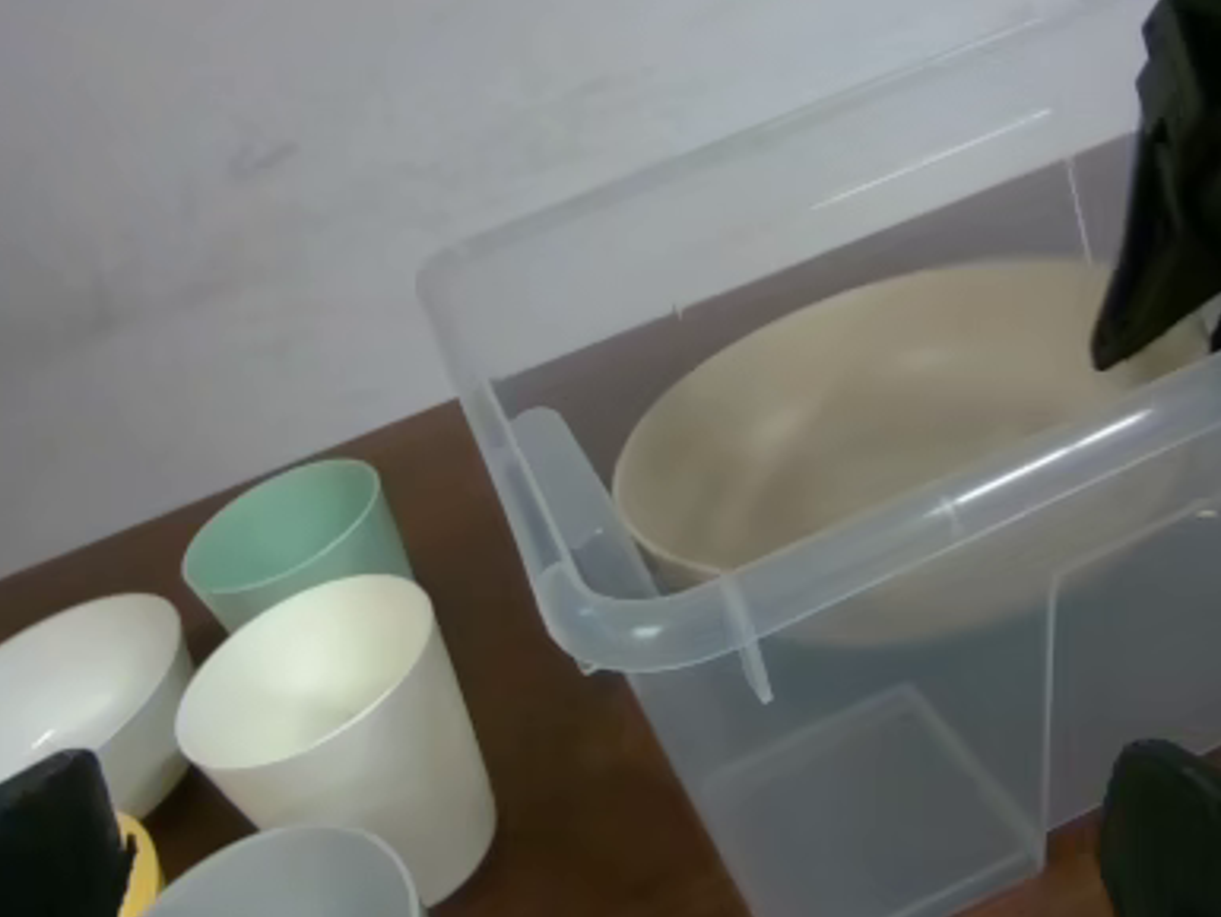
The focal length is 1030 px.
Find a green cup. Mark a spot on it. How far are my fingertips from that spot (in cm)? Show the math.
Where the fingertips would meet: pixel (612, 802), depth ≈ 9.5 cm
Green cup: pixel (290, 525), depth ≈ 40.1 cm
Forward = object depth − fingertip depth = 40.1 − 9.5 = 30.6 cm
Right of the fingertips ≈ -12.9 cm
Down from the fingertips ≈ 0.0 cm
Total distance = √(forward² + right² + down²) = √(30.6² + (-12.9)² + 0.0²) = 33.2 cm
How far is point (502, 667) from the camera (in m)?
0.402
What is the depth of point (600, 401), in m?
0.431
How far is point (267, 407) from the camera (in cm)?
60.9
